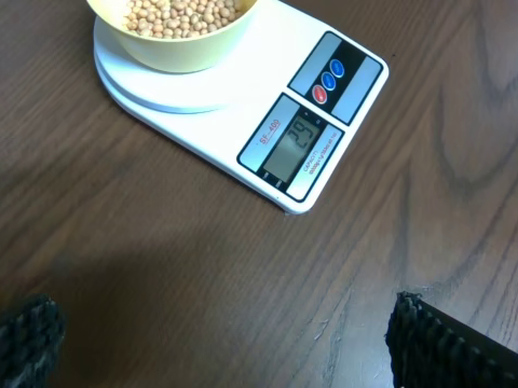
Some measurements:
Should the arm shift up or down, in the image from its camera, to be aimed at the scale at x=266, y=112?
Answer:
Up
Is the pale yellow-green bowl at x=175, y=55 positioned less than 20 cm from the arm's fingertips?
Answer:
Yep
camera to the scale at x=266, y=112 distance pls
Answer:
About 25.5 cm
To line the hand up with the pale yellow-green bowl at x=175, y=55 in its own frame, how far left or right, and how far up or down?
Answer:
Left 3.3 cm, then up 5.4 cm
